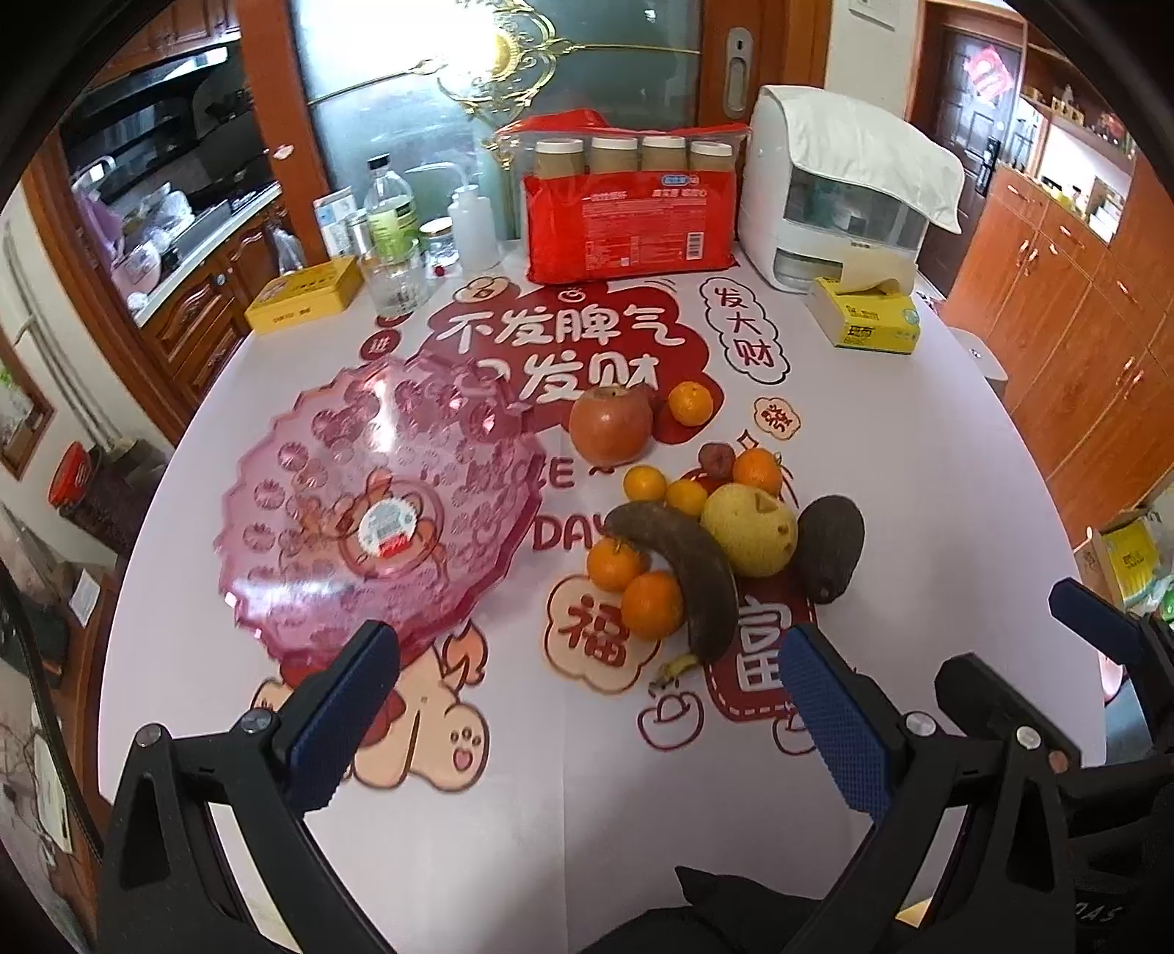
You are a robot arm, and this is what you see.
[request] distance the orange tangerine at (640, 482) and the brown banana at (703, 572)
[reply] ~9 cm.
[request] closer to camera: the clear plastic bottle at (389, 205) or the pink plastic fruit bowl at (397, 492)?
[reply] The pink plastic fruit bowl.
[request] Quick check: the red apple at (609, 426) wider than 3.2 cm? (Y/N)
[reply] Y.
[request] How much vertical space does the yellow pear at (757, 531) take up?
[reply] ~6 cm.
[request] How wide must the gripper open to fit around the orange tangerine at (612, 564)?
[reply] ~4 cm.
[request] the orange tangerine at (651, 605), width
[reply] ~4 cm.
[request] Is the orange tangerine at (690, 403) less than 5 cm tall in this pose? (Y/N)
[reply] Y.
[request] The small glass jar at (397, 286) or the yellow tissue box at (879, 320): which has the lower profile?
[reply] The yellow tissue box.
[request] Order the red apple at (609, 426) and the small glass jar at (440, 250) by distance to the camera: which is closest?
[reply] The red apple.
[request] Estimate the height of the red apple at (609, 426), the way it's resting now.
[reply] ~5 cm.
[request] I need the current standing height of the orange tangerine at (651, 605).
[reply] ~4 cm.
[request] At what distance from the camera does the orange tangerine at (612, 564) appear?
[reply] ~30 cm.
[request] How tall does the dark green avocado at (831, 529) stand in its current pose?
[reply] ~5 cm.
